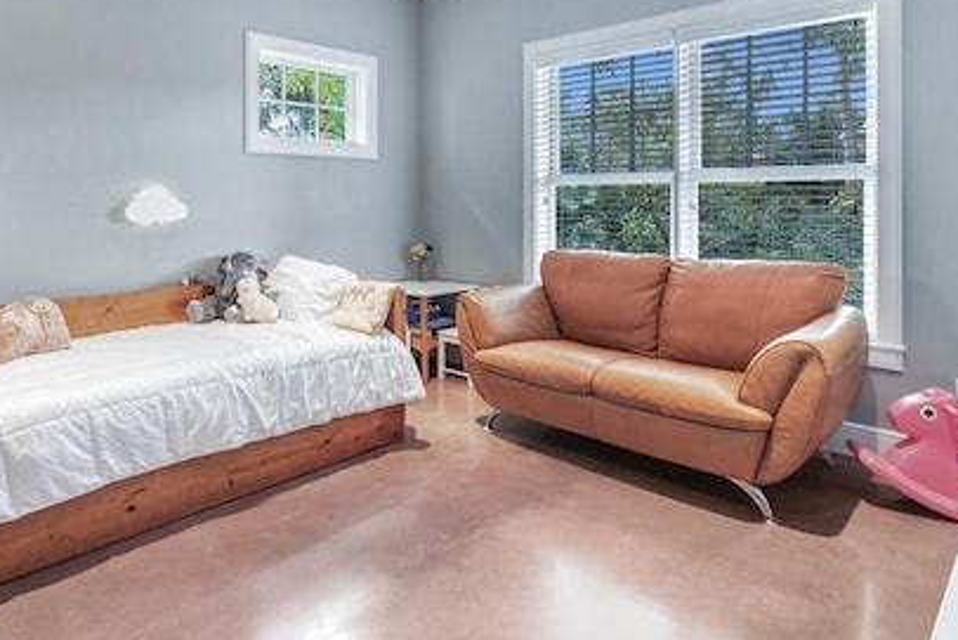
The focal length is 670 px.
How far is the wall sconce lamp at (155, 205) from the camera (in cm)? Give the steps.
Opposite edges: (120, 213), (187, 205)
Real span ≈ 34.8 cm
Apparent span = sqrt((187 - 120)^2 + (213 - 205)^2) = 67 px
Distance = focal length * real span / apparent span = 670 * 34.8 / 67 = 348.0 cm
